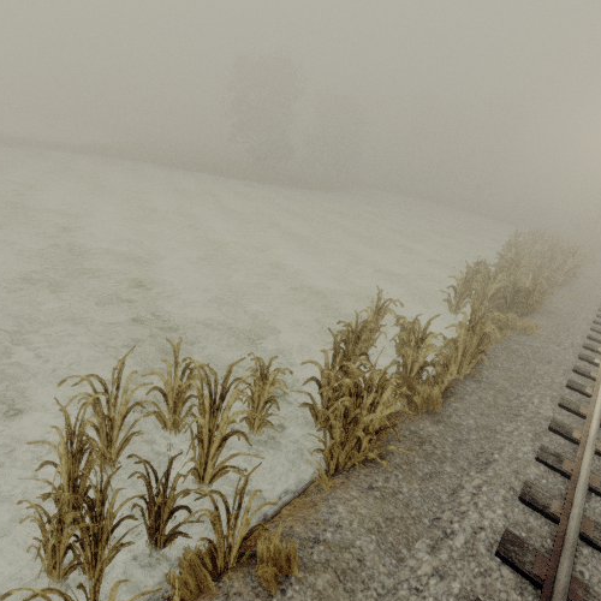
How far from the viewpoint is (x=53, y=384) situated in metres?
5.87

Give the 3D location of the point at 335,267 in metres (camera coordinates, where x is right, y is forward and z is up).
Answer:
(1.37, 15.54, 1.37)

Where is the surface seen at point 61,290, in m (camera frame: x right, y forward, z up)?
(-5.66, 8.70, 0.26)

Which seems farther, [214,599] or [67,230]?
[67,230]

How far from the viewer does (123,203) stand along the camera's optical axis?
1803cm

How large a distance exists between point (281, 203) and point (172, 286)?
18.9 meters

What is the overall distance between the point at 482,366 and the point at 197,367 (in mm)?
6251

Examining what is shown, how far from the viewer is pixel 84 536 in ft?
10.9

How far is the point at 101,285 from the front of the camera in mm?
9404

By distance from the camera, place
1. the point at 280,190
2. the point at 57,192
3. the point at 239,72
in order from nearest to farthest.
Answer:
the point at 57,192 < the point at 280,190 < the point at 239,72

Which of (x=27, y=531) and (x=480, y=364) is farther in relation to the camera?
(x=480, y=364)

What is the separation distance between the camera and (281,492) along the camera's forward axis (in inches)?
198

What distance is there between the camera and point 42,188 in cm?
1730

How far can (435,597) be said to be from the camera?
11.2ft

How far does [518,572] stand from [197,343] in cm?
611

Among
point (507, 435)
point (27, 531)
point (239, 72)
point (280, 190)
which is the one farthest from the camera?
point (239, 72)

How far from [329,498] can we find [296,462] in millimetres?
1351

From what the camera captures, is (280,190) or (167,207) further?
(280,190)

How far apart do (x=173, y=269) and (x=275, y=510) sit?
8.46 metres

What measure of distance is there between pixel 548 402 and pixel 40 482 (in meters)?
7.77
